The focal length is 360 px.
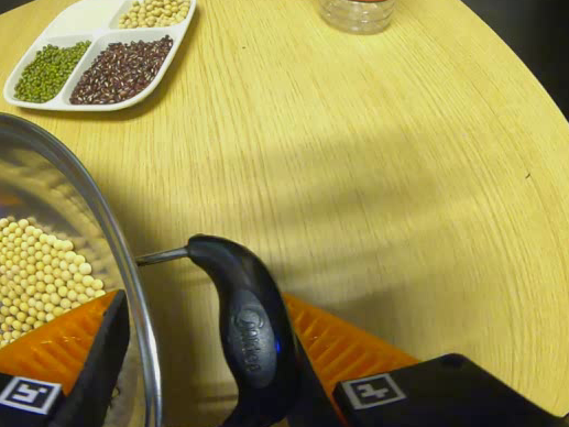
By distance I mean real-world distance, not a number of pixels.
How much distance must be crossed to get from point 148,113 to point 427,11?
0.261 m

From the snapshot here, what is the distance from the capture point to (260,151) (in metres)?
0.201

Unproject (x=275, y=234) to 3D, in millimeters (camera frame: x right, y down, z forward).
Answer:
(-4, 13, 182)

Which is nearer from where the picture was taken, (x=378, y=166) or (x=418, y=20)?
(x=378, y=166)

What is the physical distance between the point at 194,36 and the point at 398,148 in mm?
189

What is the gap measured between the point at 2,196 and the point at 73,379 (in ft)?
0.529

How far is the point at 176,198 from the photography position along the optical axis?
0.191 m

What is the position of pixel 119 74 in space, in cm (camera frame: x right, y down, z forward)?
(-11.7, -11.3, 21.5)

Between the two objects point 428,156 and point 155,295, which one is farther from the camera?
point 428,156

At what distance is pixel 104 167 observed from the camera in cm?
20.0

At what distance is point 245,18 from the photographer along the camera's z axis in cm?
25.3

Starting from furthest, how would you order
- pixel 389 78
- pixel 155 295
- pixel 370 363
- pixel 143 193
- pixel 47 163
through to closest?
1. pixel 389 78
2. pixel 143 193
3. pixel 155 295
4. pixel 47 163
5. pixel 370 363

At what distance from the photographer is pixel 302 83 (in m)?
0.221

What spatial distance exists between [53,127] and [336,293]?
0.234m

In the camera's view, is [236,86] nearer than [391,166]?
No

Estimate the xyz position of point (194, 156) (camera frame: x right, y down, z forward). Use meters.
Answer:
(-0.053, -0.038, 0.201)

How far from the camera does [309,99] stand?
0.215 m

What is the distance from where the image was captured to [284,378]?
10.3 cm

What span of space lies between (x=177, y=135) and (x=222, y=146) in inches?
1.25

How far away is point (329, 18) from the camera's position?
0.771 ft

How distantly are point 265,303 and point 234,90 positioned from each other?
166 millimetres

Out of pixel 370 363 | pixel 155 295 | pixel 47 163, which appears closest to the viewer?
pixel 370 363

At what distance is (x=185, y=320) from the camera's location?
165mm
